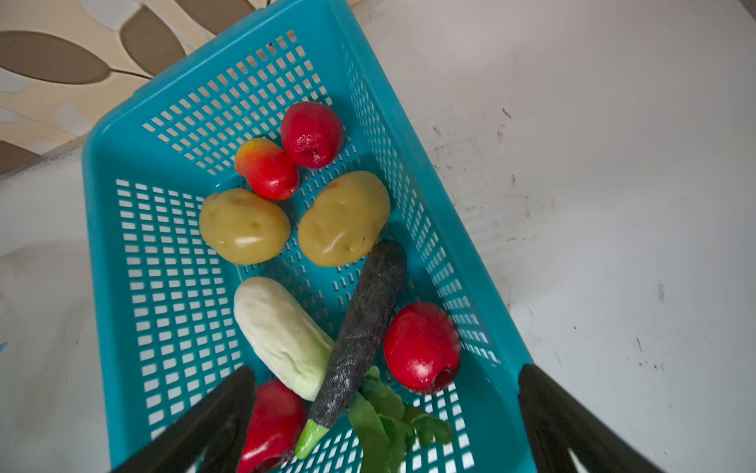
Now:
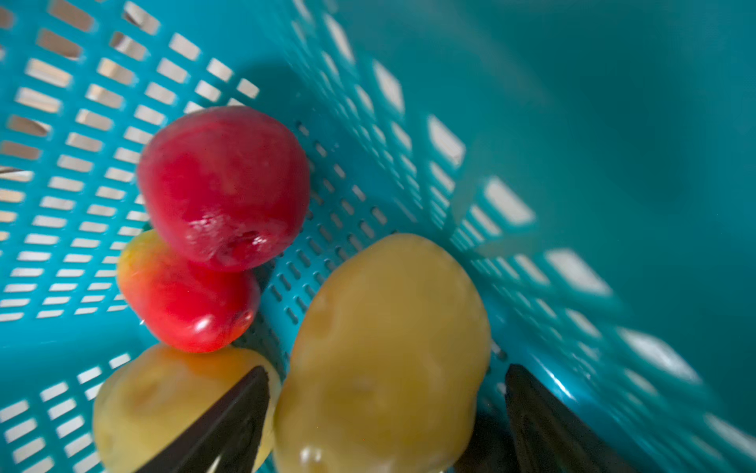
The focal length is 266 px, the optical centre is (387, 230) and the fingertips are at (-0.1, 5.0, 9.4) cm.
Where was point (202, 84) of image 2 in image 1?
[313, 92]
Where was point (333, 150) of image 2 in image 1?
[354, 139]
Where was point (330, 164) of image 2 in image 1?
[351, 144]
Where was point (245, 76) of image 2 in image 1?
[330, 96]
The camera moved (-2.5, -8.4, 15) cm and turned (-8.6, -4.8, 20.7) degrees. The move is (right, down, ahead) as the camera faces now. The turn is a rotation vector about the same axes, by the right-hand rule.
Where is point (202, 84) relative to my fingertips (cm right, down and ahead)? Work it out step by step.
Same point in image 1: (313, 92)
Lens distortion: small, but non-square pixels can throw off triangulation
Depth by eye ≈ 11.8 cm
Right of the camera ≈ -8.3 cm
Down from the camera ≈ -6.1 cm
Offset = (right, down, depth) - fingertips = (-8.3, -6.1, 11.8) - (-0.1, 5.0, 9.4) = (-8.2, -11.1, 2.4) cm
Is that point where the fingertips would close? no
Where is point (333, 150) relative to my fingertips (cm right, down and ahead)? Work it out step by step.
Same point in image 1: (354, 139)
Lens distortion: small, but non-square pixels can throw off triangulation
Depth by eye ≈ 13.6 cm
Right of the camera ≈ -2.8 cm
Down from the camera ≈ -3.8 cm
Offset = (right, down, depth) - fingertips = (-2.8, -3.8, 13.6) - (-0.1, 5.0, 9.4) = (-2.7, -8.8, 4.2) cm
Is that point where the fingertips would close? no
